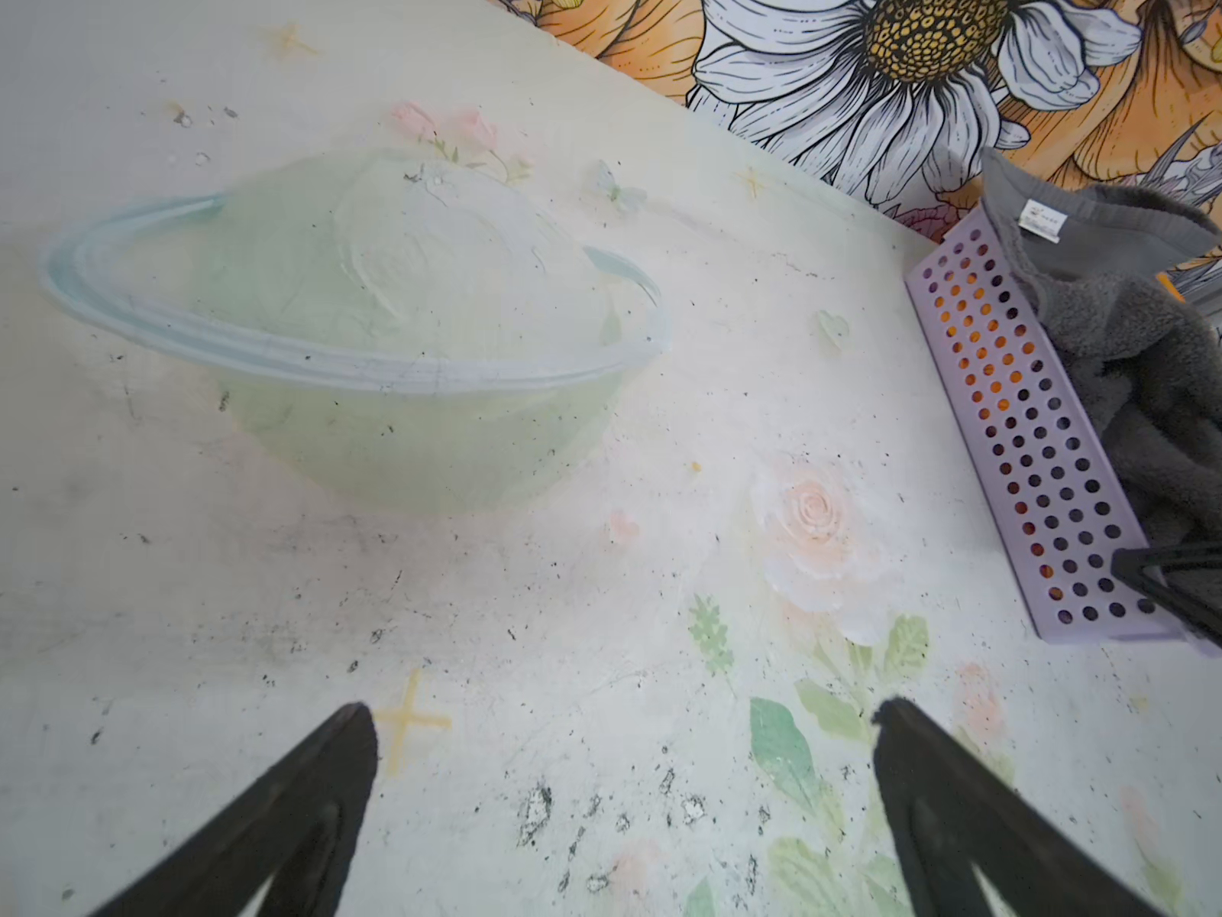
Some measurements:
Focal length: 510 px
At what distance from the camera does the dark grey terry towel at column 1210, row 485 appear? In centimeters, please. 34.1 cm
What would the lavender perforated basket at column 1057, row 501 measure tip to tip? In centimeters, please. 32.0 cm
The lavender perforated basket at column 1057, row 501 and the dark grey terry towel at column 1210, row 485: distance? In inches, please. 3.3 in
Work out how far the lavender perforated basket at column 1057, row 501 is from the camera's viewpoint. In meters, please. 0.368 m
